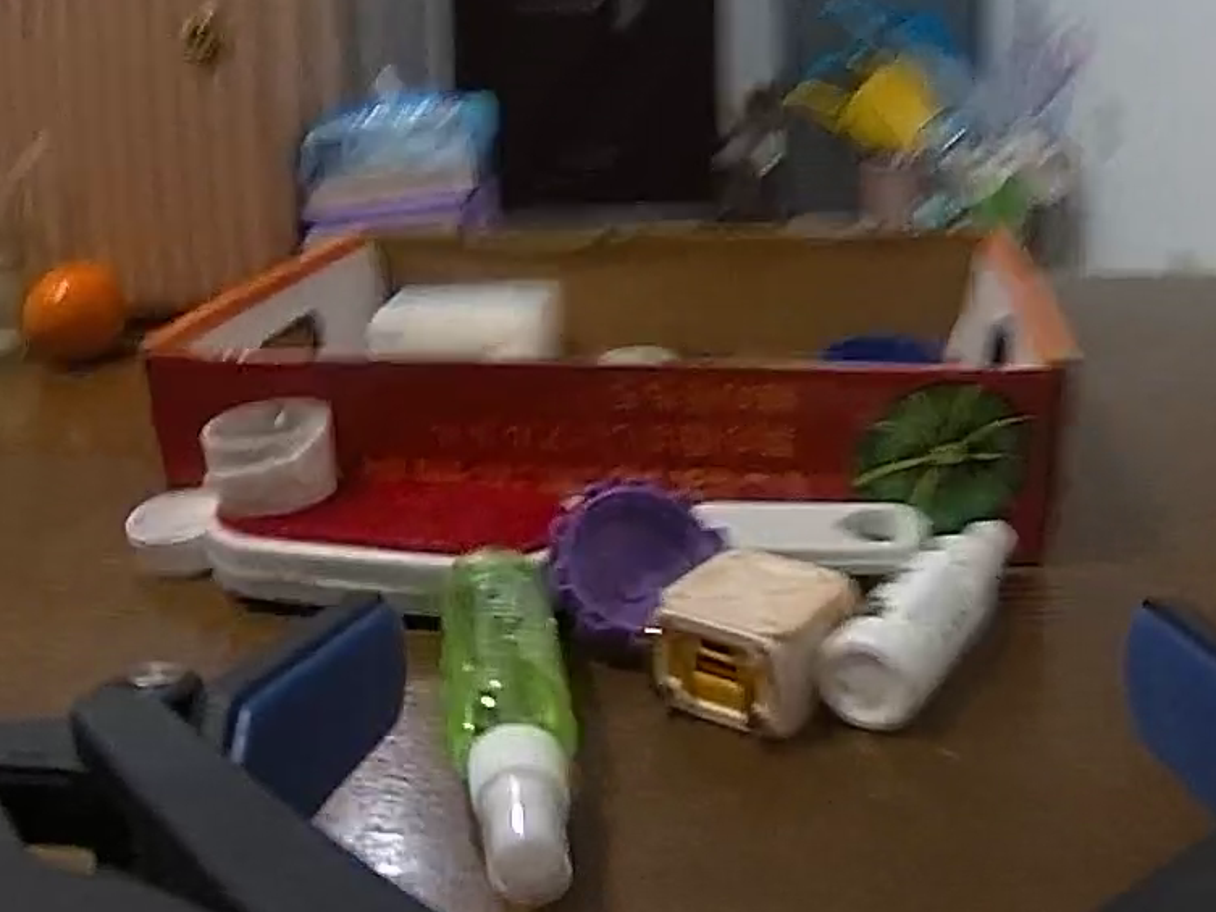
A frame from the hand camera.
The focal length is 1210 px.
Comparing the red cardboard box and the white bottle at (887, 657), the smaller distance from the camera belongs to the white bottle.
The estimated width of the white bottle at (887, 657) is 2.8 centimetres.
